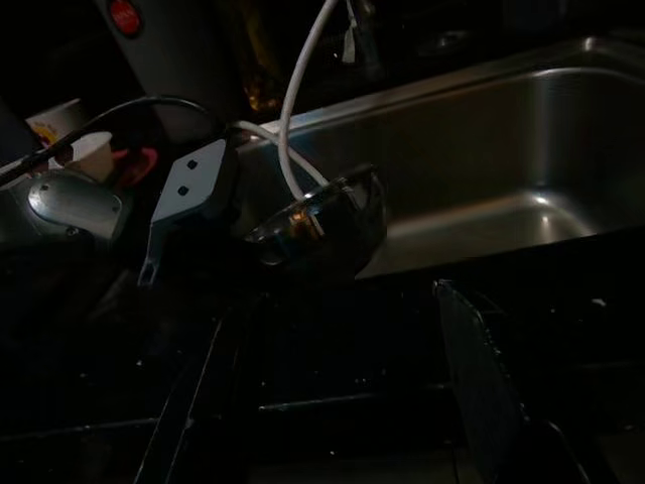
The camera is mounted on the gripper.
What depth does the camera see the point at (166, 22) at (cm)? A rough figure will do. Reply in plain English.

From where the picture was taken, the point at (166, 22) is about 49 cm away.

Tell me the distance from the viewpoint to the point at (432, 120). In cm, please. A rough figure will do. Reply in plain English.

From where the picture was taken, the point at (432, 120) is about 46 cm away.

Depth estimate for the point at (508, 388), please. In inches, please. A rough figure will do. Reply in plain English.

The range from the camera to the point at (508, 388) is 3 in.

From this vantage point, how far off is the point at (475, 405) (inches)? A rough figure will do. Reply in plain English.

Relative to the camera, the point at (475, 405) sits at a depth of 3 in.

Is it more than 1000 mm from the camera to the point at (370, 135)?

nope

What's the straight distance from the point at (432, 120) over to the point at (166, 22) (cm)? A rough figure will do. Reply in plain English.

The vector from the point at (432, 120) to the point at (166, 22) has a length of 34 cm.

